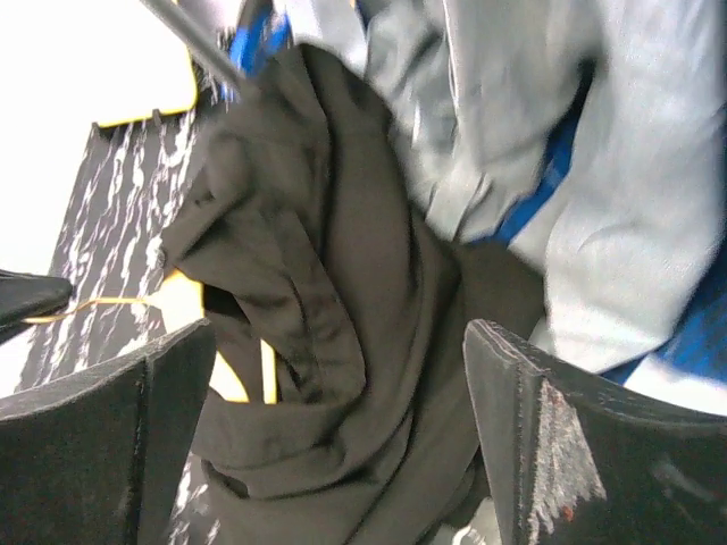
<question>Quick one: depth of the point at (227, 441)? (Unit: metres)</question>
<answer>0.263</answer>
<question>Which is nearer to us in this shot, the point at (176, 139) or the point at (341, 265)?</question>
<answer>point at (341, 265)</answer>
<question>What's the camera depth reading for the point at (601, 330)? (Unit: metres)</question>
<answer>0.270</answer>
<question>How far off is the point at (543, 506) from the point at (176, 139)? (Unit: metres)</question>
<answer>0.696</answer>
